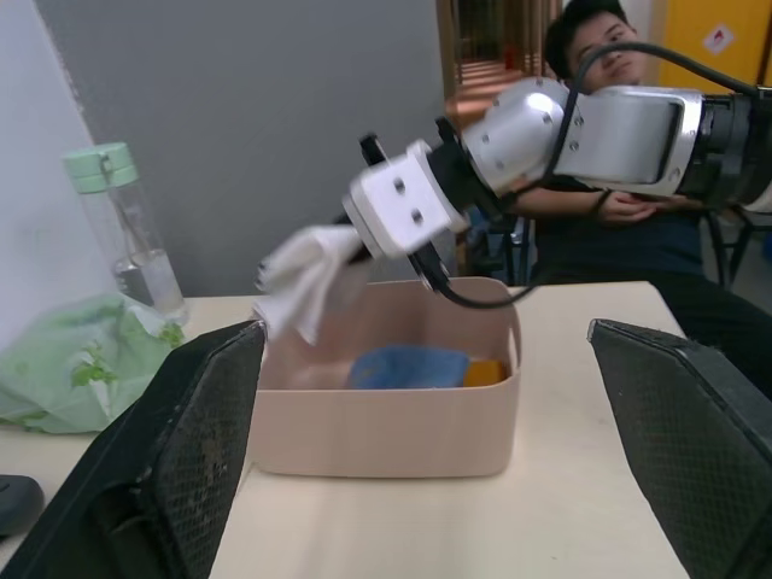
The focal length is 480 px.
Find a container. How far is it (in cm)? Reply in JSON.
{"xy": [103, 174], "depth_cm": 53.6}
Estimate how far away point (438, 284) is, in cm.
28.5
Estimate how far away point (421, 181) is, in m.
0.27
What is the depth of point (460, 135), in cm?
30.0
